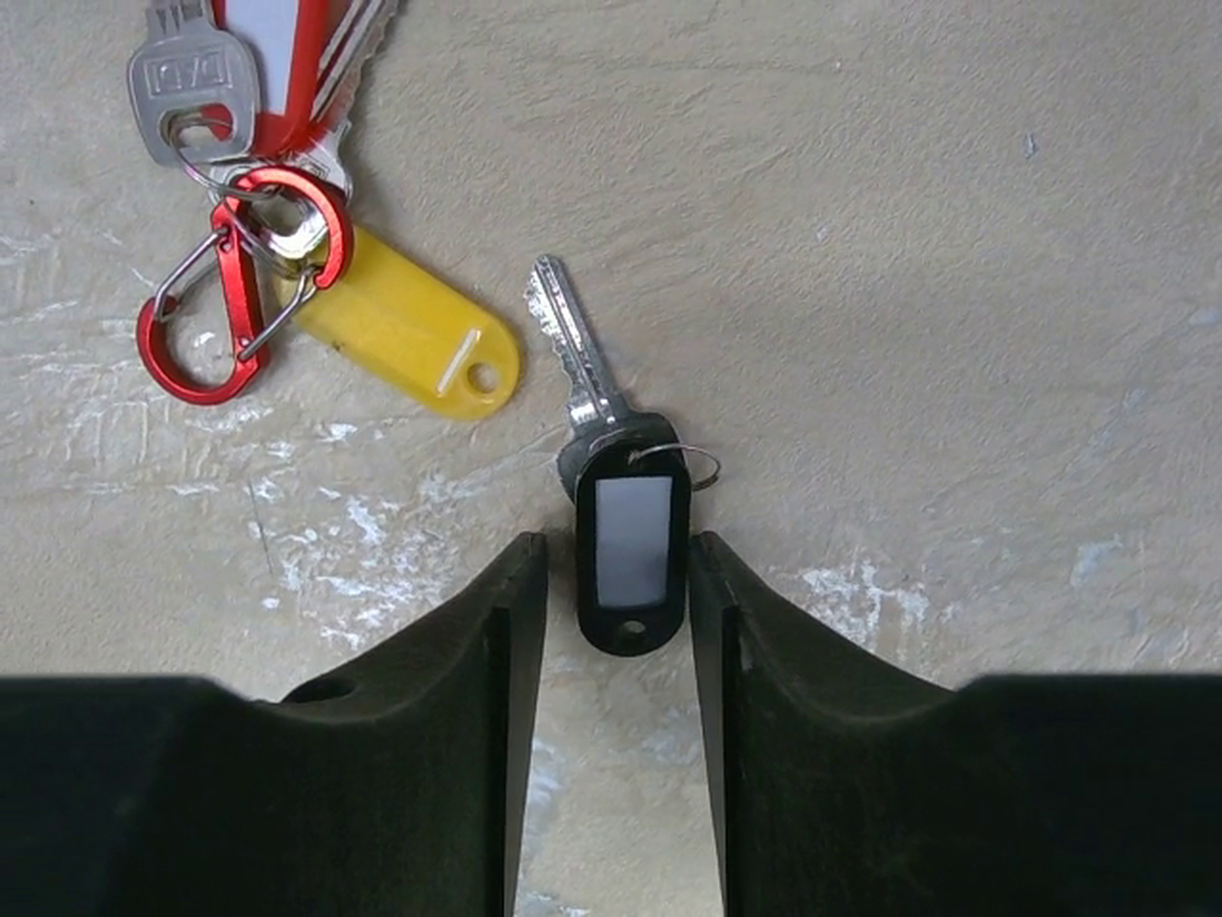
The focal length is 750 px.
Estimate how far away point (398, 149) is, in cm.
13.3
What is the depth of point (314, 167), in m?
0.129
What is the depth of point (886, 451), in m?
0.149
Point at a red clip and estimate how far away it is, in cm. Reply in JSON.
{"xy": [235, 262], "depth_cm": 13.0}
